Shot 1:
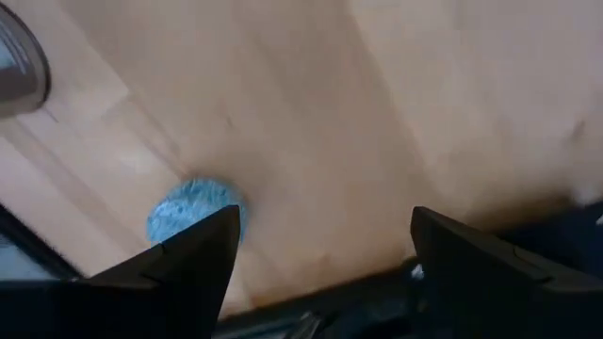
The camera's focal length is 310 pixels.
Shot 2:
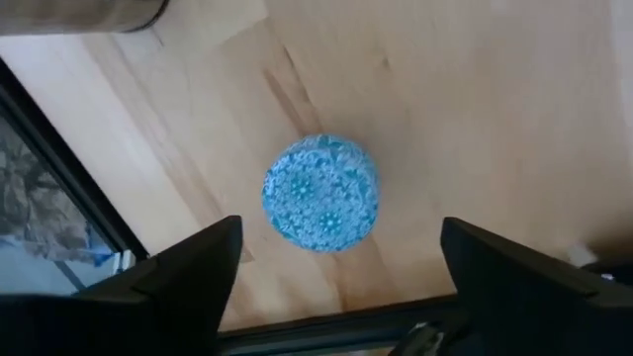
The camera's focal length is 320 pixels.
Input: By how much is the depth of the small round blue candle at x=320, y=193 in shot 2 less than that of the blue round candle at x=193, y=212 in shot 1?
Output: 32 mm
